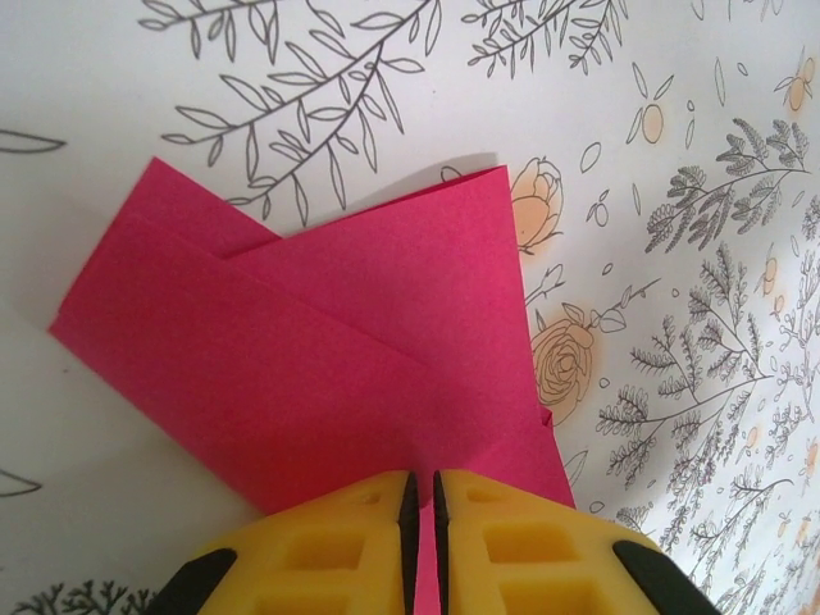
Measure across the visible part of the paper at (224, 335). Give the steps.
Real span ≈ 7.9 cm
Opposite edges: (62, 340), (526, 326)
Span in the image = √((526 - 62)² + (340 - 326)²) = 464 px
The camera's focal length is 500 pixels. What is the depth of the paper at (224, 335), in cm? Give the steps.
Distance = focal length × real span / span in the image = 500 × 7.9 / 464 = 8.5 cm
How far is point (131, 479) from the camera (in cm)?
6.6
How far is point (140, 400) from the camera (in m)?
0.06
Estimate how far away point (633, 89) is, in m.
0.11
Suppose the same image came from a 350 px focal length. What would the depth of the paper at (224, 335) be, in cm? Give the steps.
Distance = focal length × real span / span in the image = 350 × 7.9 / 464 = 6.0 cm
